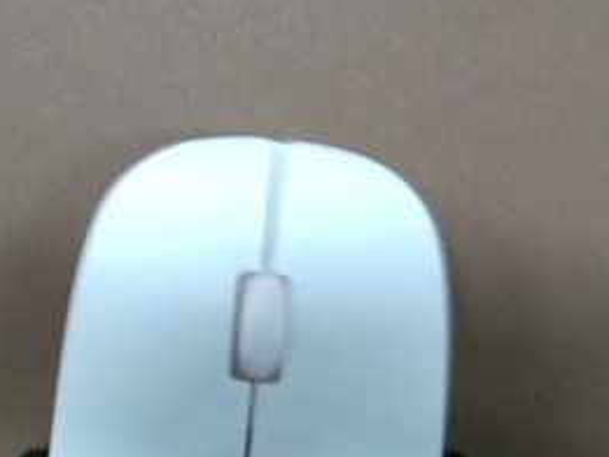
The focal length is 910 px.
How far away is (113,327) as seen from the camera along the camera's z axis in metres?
0.131

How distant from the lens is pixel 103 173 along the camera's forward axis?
0.152 meters

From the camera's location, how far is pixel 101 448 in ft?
0.435

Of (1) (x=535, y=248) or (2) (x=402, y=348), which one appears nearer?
(2) (x=402, y=348)

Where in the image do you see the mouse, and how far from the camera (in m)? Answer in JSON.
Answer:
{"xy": [253, 402], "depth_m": 0.132}

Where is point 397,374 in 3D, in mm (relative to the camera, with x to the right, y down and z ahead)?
(14, 21, 134)

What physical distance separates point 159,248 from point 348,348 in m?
0.031

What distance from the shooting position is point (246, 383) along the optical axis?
132mm

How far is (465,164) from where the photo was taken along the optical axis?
5.97 inches

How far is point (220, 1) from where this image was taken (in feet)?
0.485

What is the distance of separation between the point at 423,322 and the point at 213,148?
1.57 inches

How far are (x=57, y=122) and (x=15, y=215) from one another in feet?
0.057

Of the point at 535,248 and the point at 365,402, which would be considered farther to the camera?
the point at 535,248

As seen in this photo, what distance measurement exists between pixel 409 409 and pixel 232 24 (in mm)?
68

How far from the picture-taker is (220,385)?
13.2 centimetres

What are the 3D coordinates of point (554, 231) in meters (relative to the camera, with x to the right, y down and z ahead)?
(0.042, 0.000, 0.153)

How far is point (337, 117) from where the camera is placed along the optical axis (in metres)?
0.151
